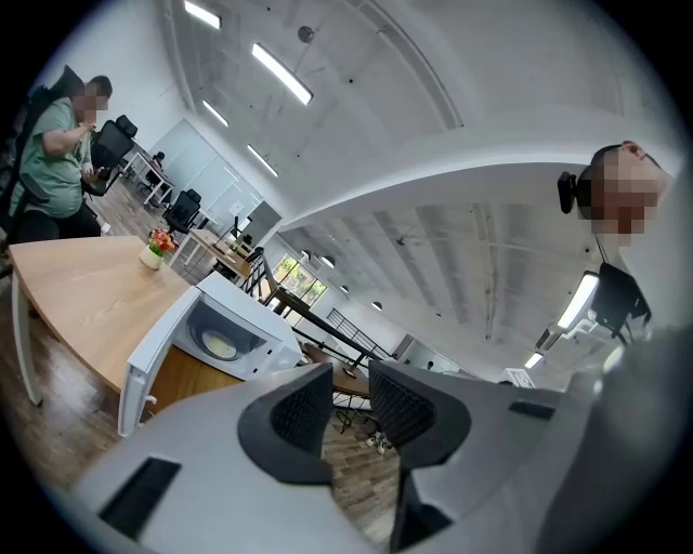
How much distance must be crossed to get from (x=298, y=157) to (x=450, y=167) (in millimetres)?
3990

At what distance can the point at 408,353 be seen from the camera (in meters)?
5.999

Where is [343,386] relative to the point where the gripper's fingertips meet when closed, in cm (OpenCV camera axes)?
(-5.7, 84.0, 111.7)

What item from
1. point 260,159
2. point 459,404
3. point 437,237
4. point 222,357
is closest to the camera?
point 459,404

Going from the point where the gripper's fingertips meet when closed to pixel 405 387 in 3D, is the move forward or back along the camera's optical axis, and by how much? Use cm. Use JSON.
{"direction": "back", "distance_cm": 4.4}

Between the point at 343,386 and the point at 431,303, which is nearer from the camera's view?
the point at 343,386

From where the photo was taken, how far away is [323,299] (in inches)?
250.34

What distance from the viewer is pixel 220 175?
3.408 meters

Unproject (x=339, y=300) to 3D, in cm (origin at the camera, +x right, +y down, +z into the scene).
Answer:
(-41.7, 83.5, 668.8)

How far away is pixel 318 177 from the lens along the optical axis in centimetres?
362.1

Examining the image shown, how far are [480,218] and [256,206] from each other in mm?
5377

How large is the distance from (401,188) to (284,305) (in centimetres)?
134.3

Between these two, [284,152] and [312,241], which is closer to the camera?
[284,152]

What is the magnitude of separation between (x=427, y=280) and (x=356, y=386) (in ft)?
11.702

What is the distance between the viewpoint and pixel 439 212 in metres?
2.390

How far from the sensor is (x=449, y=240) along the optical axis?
8.752 feet

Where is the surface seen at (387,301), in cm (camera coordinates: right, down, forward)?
(151.3, 86.3, 649.0)

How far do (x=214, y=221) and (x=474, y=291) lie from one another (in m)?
6.879

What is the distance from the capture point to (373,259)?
204.58 inches

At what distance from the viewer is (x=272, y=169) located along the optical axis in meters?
3.492

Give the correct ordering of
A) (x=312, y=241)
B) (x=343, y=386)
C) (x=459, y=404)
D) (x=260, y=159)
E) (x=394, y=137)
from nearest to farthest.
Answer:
(x=459, y=404) → (x=343, y=386) → (x=394, y=137) → (x=260, y=159) → (x=312, y=241)

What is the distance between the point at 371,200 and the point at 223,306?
4.327 ft

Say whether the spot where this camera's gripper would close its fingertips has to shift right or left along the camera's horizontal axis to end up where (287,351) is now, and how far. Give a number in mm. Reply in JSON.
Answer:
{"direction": "left", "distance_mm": 231}

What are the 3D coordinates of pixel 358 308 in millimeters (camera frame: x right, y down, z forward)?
(394, 1223, 6839)

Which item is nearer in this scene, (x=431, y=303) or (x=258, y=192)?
(x=258, y=192)

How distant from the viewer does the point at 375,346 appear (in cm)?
625.9

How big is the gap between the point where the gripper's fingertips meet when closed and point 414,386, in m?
0.050
